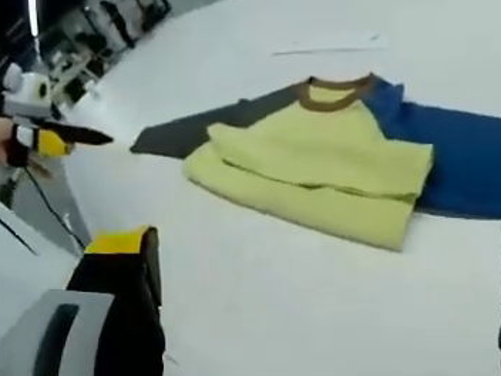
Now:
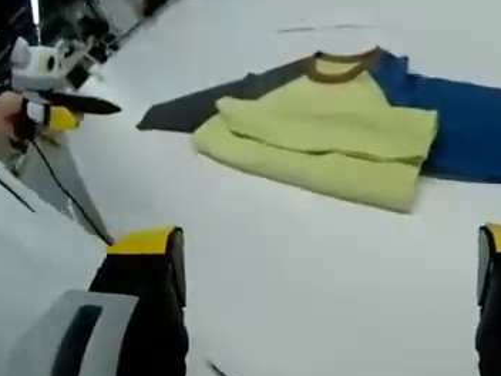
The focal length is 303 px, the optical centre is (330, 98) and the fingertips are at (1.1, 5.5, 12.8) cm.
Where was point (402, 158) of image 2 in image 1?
[395, 195]
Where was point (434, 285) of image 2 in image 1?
[427, 322]
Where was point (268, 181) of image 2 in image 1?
[258, 214]
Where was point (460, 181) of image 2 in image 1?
[454, 217]
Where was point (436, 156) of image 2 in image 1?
[430, 192]
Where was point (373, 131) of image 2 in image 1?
[366, 165]
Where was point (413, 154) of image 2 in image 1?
[406, 191]
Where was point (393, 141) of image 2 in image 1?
[386, 176]
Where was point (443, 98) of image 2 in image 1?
[439, 129]
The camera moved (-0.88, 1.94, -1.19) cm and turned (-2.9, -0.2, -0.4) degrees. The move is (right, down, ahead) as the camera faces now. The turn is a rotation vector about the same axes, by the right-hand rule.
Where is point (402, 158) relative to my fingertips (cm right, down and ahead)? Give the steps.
Match in image 1: (395, 195)
Lens distortion: too large to triangulate
Depth by eye ≈ 29.4 cm
Right of the camera ≈ 7.2 cm
Down from the camera ≈ 6.0 cm
From the fingertips = (right, down, depth) − fingertips = (7.2, 6.0, 29.4) − (1.1, 5.5, 12.8) = (6.1, 0.5, 16.6) cm
Between the fingers? no
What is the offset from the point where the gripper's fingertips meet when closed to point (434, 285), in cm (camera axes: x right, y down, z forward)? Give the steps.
Match in image 1: (427, 322)
Lens distortion: too large to triangulate
Depth by eye ≈ 20.1 cm
Right of the camera ≈ 8.5 cm
Down from the camera ≈ 15.2 cm
From the fingertips = (right, down, depth) − fingertips = (8.5, 15.2, 20.1) − (1.1, 5.5, 12.8) = (7.4, 9.7, 7.3) cm
Between the fingers? no
